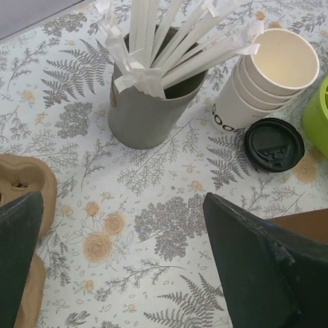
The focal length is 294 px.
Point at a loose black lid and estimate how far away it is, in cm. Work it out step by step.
Position in the image: (273, 144)
Endpoints: (244, 145), (303, 145)
Apparent size = 303 - 244 = 59 px
Real size ~ 9.6 cm
Depth = focal length * real size / apparent size = 294 * 9.6 / 59 = 47.8 cm
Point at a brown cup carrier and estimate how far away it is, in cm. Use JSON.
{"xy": [6, 195], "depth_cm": 38.6}
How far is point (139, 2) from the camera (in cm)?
31.6
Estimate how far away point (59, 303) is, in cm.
38.9
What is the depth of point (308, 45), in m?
0.36
